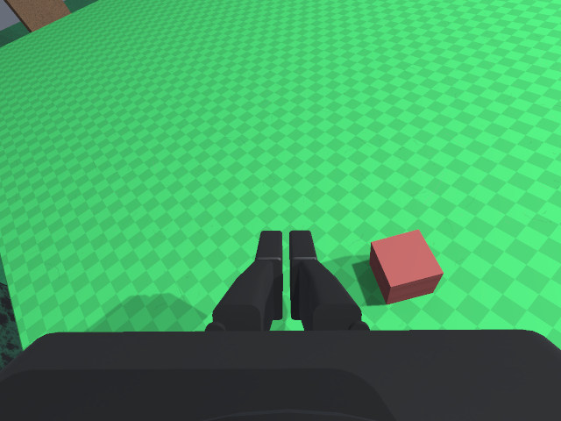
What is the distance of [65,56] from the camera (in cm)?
46.7

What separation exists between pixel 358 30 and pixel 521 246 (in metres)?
0.28

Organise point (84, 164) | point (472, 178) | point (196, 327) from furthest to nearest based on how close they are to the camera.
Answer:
point (84, 164) → point (472, 178) → point (196, 327)

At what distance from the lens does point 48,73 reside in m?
0.44

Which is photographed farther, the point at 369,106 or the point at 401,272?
the point at 369,106

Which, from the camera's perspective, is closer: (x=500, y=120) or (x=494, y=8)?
(x=500, y=120)

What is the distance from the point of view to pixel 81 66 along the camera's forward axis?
0.43 m

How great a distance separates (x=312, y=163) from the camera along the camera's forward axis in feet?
0.79

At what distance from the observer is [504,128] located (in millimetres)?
224

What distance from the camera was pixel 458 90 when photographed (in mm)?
257

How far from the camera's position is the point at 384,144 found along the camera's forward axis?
0.24m

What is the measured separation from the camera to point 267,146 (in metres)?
0.26

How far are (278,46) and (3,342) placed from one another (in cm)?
80.9

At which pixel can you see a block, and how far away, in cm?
(404, 267), 15.3 cm

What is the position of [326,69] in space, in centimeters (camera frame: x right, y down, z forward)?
(4.7, -14.2, 31.2)

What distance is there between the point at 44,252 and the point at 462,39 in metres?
0.41

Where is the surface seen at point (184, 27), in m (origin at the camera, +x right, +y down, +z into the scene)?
(-0.138, -0.263, 0.444)

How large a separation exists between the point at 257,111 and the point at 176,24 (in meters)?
0.28
